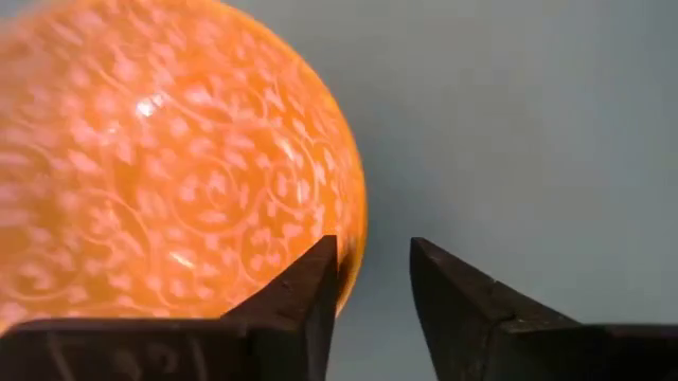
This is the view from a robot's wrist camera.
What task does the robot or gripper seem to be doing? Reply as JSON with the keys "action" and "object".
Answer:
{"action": "gripping or reaching for the rim", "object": "orange patterned dish"}
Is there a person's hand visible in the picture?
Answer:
No, there isn't.
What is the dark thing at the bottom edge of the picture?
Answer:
The gripper's two fingers
I need to know if the spot at 345,336 is closer than 300 millimetres to the camera.
Answer:
yes
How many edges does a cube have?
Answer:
12
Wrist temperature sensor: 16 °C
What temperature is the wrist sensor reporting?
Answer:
16 °C
